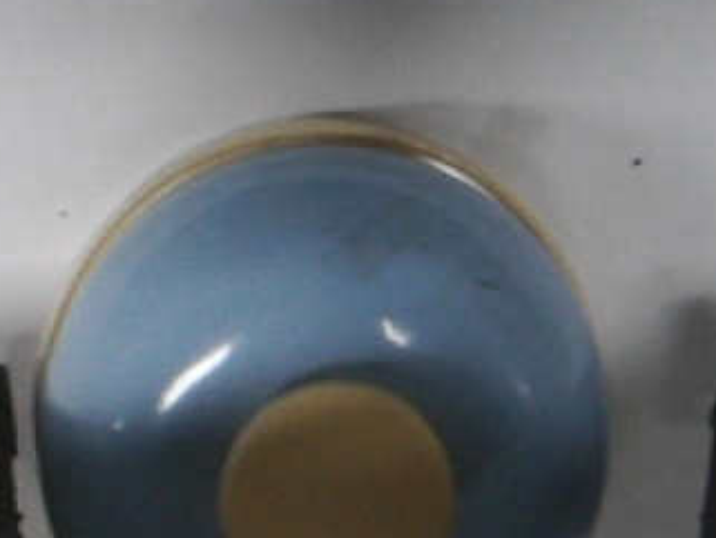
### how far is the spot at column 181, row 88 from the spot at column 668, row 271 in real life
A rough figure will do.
Somewhere around 6 centimeters.

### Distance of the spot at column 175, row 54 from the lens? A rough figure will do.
It's about 13 centimeters away.

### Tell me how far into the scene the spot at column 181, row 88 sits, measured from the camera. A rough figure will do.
Somewhere near 13 centimeters.

